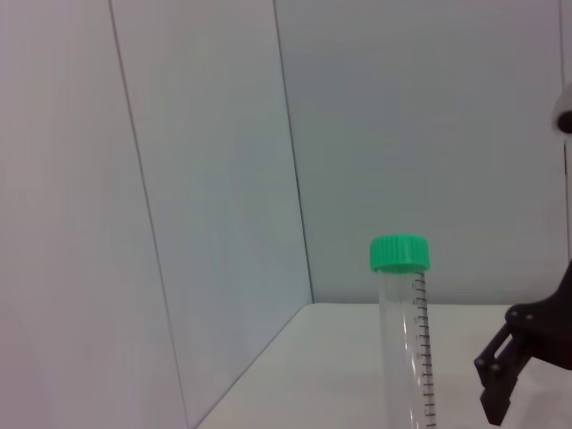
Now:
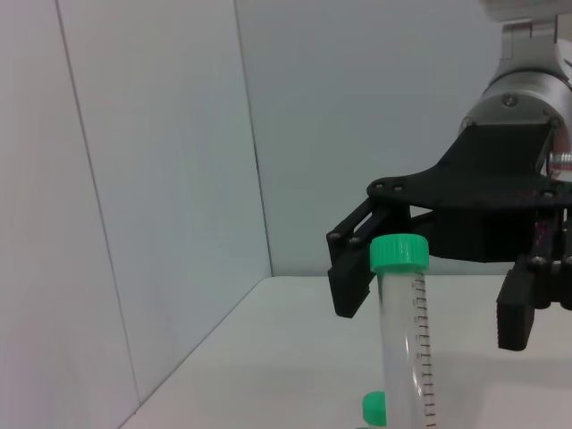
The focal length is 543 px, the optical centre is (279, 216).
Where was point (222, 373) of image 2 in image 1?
[269, 401]
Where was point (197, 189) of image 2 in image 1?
[244, 219]
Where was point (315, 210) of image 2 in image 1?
[356, 238]
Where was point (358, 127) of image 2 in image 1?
[400, 156]
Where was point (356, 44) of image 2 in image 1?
[397, 76]
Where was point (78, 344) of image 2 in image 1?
[135, 373]
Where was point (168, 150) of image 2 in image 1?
[217, 183]
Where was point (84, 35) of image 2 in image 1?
[144, 79]
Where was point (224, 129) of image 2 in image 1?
[268, 160]
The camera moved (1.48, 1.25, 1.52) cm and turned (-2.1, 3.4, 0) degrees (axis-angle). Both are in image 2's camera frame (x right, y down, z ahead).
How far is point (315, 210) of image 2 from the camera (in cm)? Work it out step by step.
In image 1: (356, 238)
Lens distortion: small
Without the rotation = (356, 238) rotated by (2.1, -3.4, 0) degrees = (323, 218)
Disparity in x = 323 - 315 = 8 px, too small to triangulate
Depth ≈ 82.5 cm
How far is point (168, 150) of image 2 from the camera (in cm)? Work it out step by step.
In image 1: (217, 183)
Lens distortion: small
Without the rotation = (217, 183) rotated by (2.1, -3.4, 0) degrees = (184, 163)
Disparity in x = 184 - 168 = 16 px
Pixels from centre = 184 - 279 = -95 px
Depth = (focal length * move right - pixels from centre * move ahead) / disparity = (543 * 1.48 - (-95) * 1.52) / 16 = (803.64 - (-144.4)) / 16 = 948.04 / 16 = 59.3 cm
